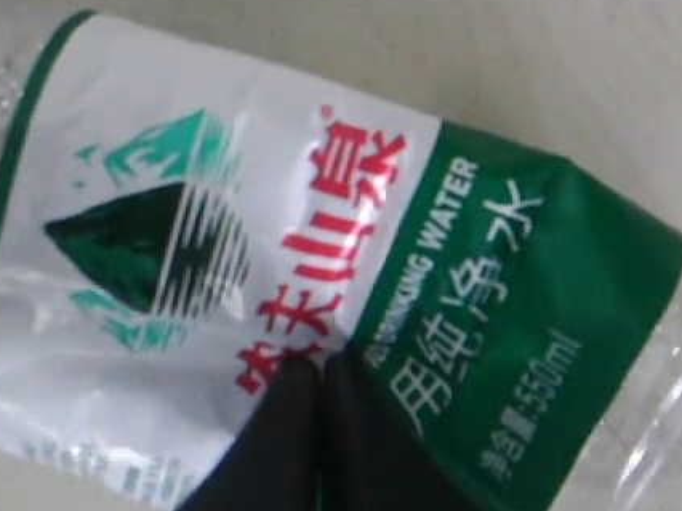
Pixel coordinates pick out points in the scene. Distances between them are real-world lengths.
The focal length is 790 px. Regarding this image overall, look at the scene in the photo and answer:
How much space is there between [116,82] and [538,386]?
7.0cm

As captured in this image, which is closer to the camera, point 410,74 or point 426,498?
point 426,498

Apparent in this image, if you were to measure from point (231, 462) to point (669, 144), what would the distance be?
0.263ft

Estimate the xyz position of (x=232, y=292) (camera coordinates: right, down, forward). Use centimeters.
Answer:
(-1.5, 0.5, 10.9)

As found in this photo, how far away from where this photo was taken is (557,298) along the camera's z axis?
10.4cm

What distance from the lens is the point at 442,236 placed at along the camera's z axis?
0.347 feet

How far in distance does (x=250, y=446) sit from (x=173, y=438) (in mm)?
29

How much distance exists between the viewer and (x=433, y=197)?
10.5cm

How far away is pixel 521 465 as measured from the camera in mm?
108

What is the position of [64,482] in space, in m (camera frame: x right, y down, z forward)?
(-0.055, 0.045, 0.160)

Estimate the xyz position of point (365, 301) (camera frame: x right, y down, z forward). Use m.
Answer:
(0.003, 0.006, 0.108)

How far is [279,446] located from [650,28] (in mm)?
80

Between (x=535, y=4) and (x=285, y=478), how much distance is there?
0.251ft

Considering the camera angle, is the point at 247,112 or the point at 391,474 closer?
the point at 391,474

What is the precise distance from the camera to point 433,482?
0.084 meters

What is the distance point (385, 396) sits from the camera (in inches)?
4.08

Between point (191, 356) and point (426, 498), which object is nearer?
point (426, 498)

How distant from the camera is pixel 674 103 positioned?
0.118m

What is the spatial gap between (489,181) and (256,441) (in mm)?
45

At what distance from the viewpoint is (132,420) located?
11.5cm

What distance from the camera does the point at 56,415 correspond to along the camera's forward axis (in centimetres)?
11.7
